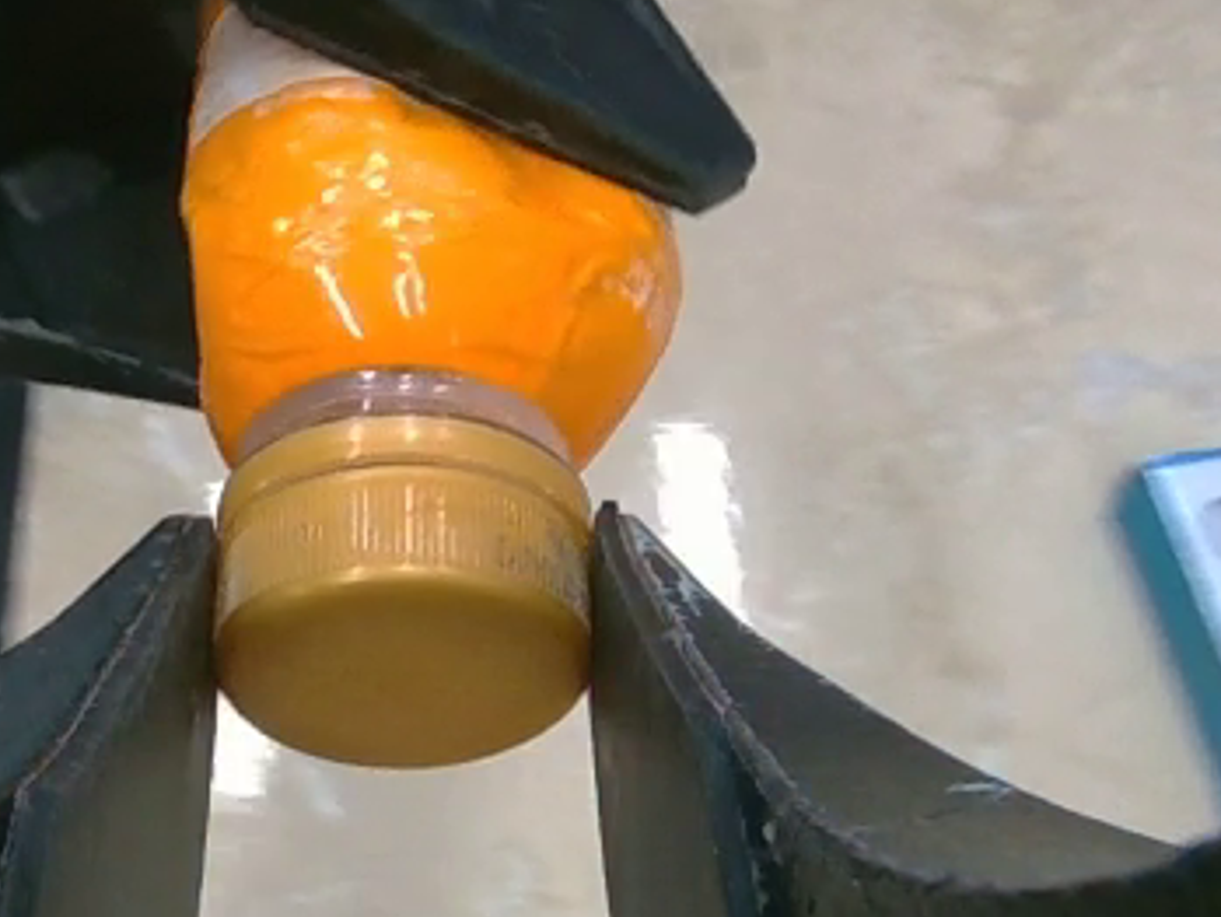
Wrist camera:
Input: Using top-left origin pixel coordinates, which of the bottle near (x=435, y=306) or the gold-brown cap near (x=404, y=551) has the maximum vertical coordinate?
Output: The gold-brown cap
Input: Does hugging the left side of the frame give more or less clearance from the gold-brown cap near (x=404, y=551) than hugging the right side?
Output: Less
